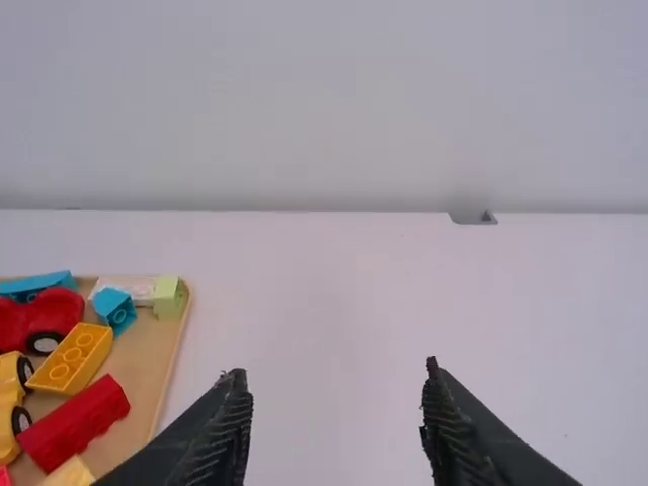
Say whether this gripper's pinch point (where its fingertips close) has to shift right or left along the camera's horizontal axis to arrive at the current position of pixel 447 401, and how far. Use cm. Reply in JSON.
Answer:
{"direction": "right", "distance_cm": 2.2}

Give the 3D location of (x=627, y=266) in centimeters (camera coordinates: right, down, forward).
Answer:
(37.3, 2.5, 49.5)

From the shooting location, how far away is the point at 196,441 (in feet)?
0.20

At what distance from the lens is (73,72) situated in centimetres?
46.5

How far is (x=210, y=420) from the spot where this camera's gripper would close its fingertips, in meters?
0.04

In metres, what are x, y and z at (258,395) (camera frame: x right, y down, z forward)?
(-0.062, 0.125, 0.332)

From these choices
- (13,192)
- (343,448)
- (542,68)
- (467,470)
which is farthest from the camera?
(13,192)

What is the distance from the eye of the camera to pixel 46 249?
469mm

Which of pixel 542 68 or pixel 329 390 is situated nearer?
pixel 329 390

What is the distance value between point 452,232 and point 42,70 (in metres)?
0.55

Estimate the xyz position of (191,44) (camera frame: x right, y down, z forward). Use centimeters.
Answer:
(-16.4, -23.7, 45.7)

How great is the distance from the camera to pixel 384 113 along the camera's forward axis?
0.52 metres

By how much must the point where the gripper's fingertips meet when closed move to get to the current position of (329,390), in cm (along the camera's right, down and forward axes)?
(-0.3, 8.9, 24.5)

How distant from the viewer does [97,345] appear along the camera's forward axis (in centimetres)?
33.7

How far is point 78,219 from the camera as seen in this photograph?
52.3cm

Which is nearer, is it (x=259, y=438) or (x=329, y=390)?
(x=259, y=438)

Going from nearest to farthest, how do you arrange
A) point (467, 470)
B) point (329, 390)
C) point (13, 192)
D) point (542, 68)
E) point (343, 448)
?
point (467, 470) < point (343, 448) < point (329, 390) < point (542, 68) < point (13, 192)

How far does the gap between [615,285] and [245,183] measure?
0.49m

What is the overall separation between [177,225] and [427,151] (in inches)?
14.08

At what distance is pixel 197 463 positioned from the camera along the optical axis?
0.202 feet

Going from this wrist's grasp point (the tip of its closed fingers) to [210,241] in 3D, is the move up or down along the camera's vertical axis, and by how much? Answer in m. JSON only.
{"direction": "up", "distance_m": 0.041}

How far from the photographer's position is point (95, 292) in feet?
1.32

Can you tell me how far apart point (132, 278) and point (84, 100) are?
0.784ft

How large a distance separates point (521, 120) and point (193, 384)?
1.707ft

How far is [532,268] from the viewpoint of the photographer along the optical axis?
483mm

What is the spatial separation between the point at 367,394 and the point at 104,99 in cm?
46.4

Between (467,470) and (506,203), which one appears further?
(506,203)
